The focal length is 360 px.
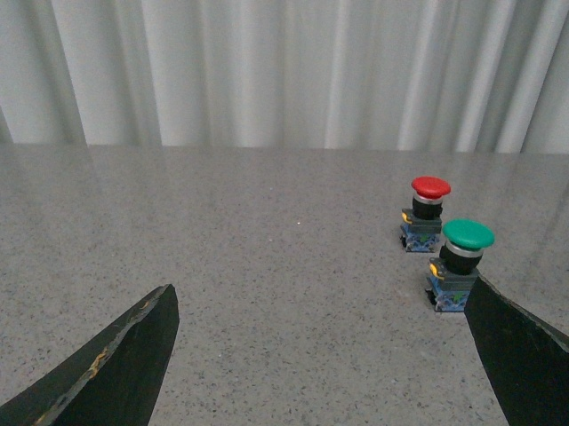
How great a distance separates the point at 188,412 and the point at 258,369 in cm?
5.3

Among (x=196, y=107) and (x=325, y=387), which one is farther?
(x=196, y=107)

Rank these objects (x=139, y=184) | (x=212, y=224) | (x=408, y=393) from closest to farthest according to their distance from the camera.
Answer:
(x=408, y=393) → (x=212, y=224) → (x=139, y=184)

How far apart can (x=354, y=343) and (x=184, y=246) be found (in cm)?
21.2

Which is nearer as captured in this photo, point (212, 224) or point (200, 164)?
point (212, 224)

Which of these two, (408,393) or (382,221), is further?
(382,221)

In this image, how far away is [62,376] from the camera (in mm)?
65

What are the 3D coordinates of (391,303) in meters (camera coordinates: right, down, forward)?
(0.095, 0.076, 0.314)

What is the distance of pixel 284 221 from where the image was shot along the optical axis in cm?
44.1

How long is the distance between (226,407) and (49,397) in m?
0.191

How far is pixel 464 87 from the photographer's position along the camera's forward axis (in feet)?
2.154

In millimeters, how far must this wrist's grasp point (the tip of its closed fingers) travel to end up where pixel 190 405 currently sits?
177

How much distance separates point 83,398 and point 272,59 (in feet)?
2.129

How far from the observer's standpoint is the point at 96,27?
603 millimetres

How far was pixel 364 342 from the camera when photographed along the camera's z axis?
0.276 m

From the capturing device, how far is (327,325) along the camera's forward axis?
0.291 meters

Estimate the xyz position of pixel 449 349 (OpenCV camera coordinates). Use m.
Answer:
(0.127, 0.101, 0.271)

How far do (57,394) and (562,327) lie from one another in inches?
14.14

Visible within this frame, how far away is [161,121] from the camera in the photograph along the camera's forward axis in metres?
0.663

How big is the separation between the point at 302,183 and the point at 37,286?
0.357m

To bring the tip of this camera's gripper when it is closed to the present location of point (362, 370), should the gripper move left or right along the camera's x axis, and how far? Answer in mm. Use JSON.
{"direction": "right", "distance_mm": 47}

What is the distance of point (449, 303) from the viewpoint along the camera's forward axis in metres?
0.302

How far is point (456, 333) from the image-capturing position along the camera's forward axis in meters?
0.284

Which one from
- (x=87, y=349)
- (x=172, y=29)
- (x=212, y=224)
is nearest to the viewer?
(x=87, y=349)

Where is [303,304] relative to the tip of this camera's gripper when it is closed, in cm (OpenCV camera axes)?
(0.8, 5.5, 21.0)

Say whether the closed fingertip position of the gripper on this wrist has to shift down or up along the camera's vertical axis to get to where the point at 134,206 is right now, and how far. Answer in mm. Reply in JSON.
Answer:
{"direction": "up", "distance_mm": 37}

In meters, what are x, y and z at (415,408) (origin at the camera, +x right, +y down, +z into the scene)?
(0.085, 0.124, 0.228)
